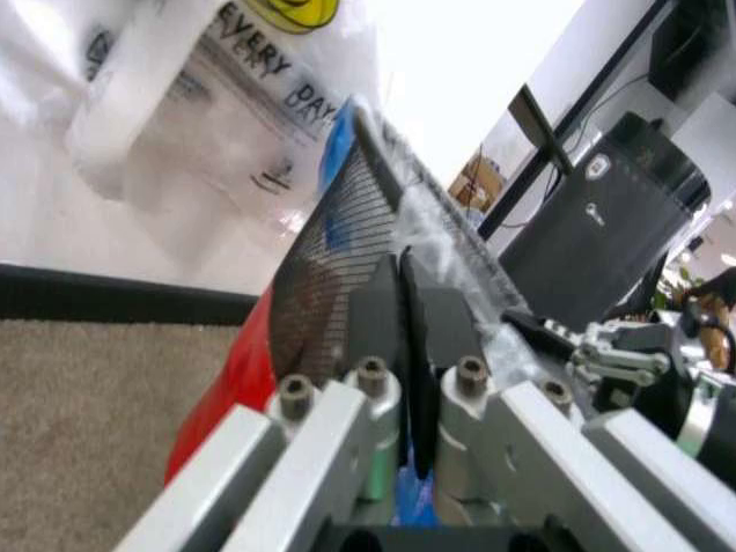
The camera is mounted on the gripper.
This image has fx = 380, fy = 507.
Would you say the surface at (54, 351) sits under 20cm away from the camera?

No.

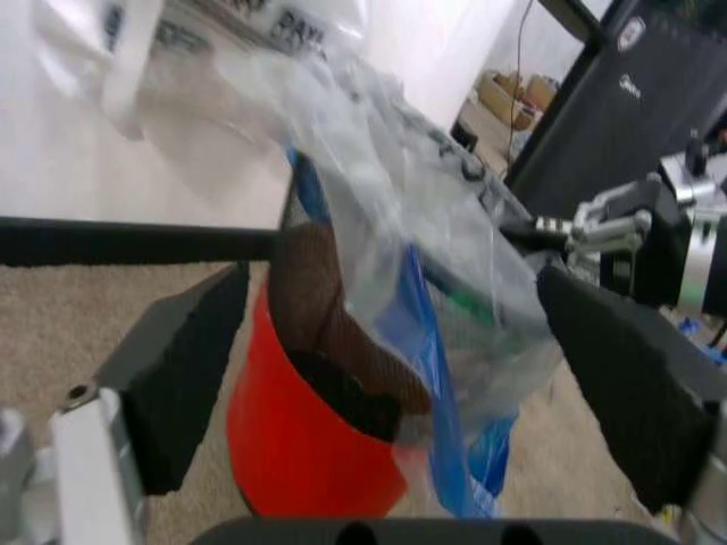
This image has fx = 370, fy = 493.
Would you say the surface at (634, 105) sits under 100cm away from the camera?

Yes.

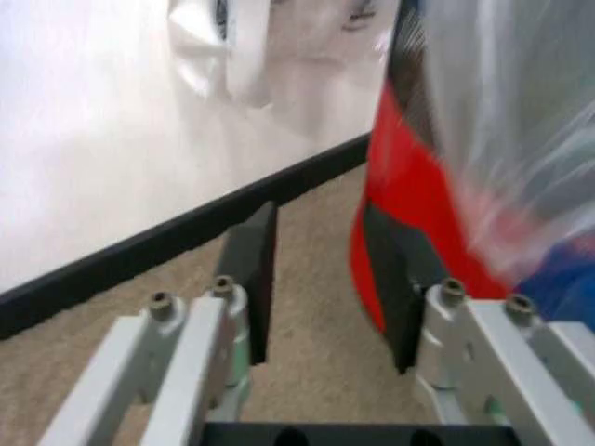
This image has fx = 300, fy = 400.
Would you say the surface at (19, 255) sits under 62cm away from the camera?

Yes.

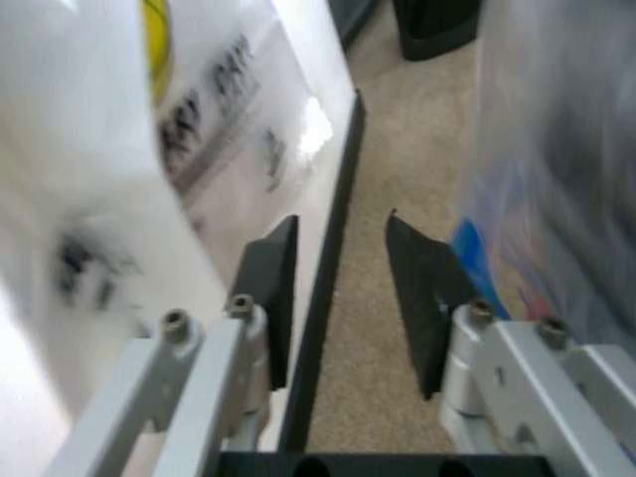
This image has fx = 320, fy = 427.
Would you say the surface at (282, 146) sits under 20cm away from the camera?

No.

